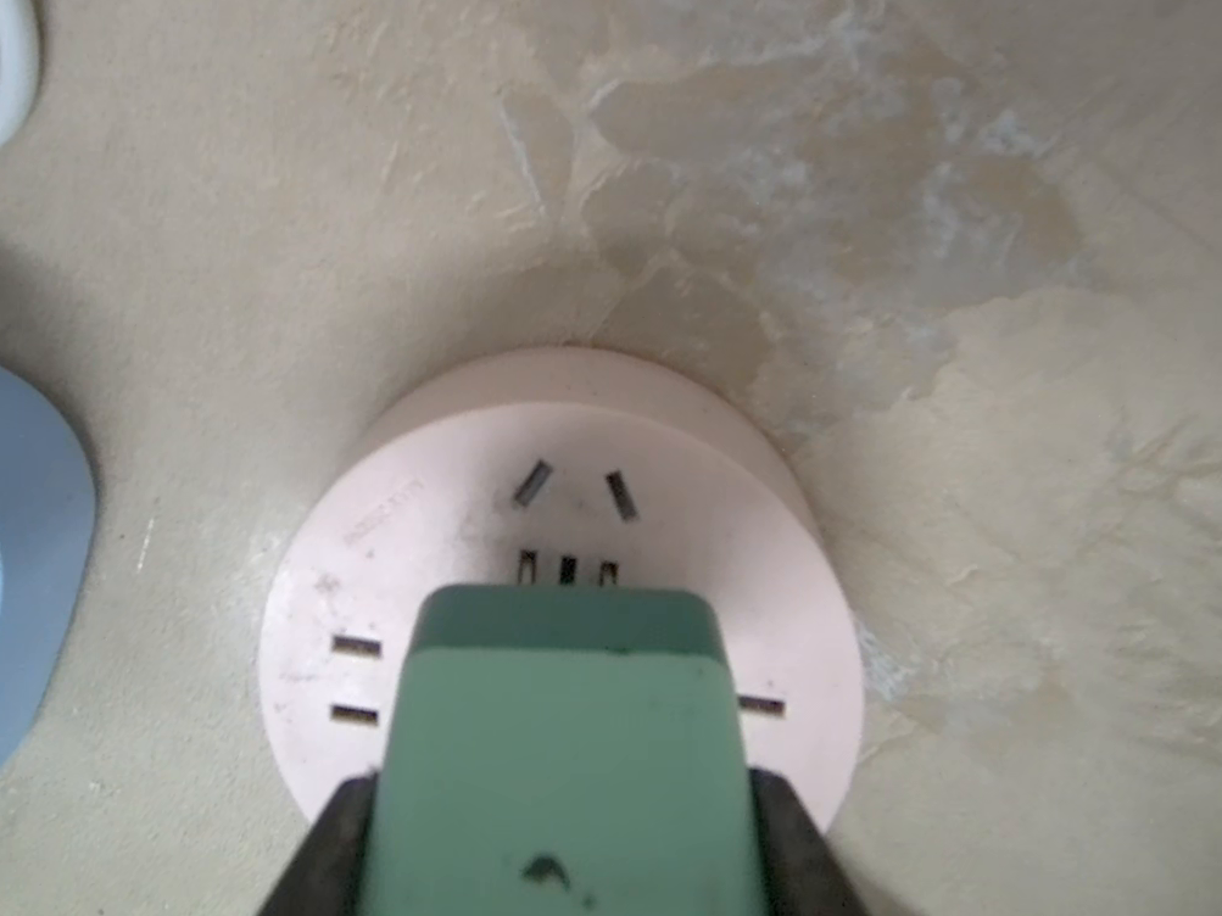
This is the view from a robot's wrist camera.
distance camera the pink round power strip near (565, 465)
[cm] 13.9 cm
